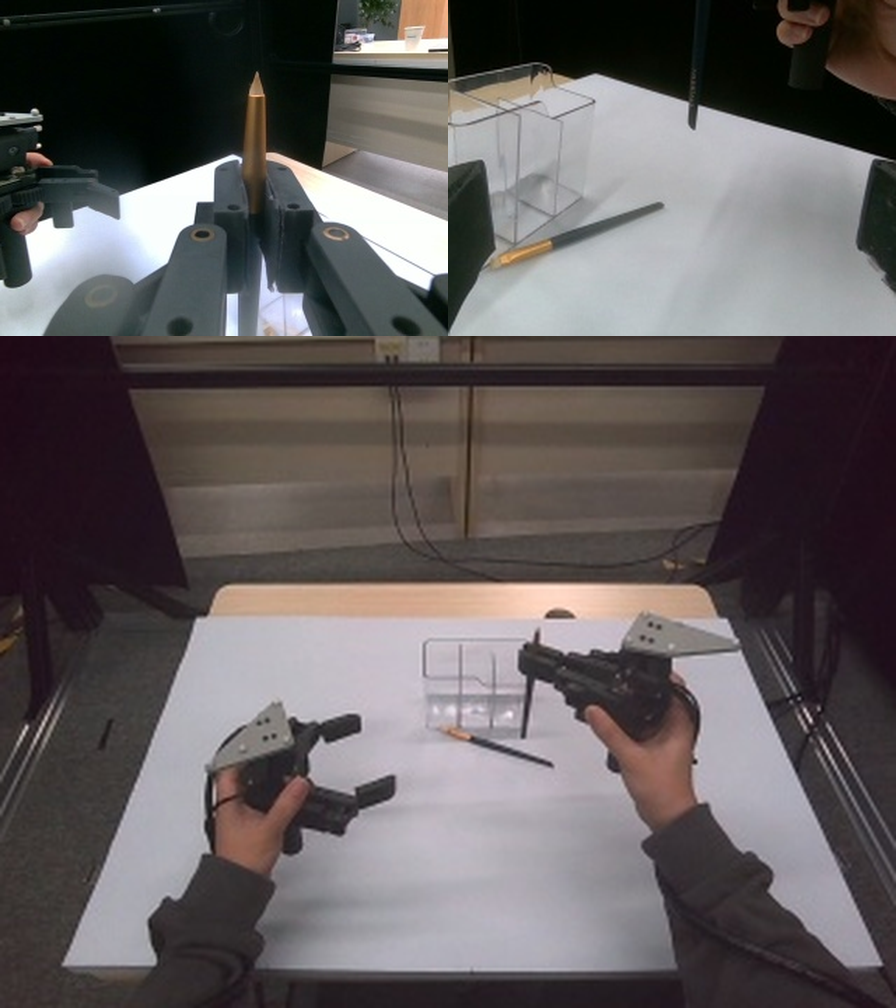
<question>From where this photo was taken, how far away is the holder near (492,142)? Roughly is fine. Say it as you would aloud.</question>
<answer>twenty centimetres</answer>
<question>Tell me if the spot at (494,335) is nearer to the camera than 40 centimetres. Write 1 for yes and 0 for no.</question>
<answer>1</answer>
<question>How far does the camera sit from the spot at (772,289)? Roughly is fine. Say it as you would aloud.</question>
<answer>twenty-eight centimetres</answer>
